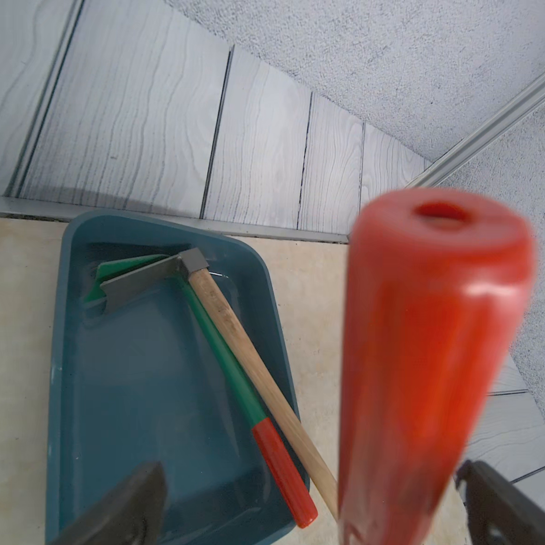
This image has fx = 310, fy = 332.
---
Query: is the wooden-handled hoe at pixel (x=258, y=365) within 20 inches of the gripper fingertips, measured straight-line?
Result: Yes
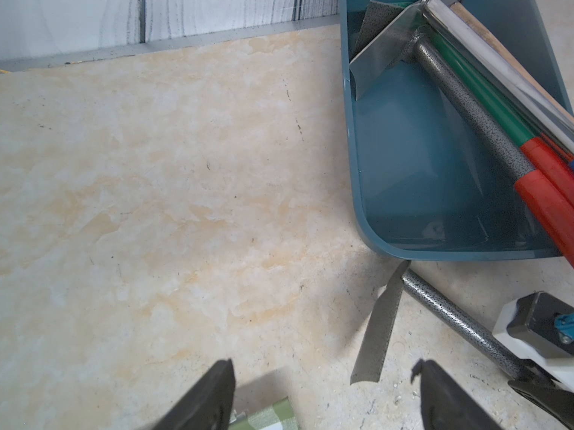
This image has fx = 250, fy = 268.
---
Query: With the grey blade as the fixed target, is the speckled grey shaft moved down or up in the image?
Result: up
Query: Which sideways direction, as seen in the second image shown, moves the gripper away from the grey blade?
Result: left
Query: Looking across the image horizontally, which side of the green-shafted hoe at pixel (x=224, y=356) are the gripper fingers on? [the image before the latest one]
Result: right
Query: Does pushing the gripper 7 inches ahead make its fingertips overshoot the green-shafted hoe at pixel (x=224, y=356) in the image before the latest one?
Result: No
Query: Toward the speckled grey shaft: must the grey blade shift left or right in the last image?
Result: right
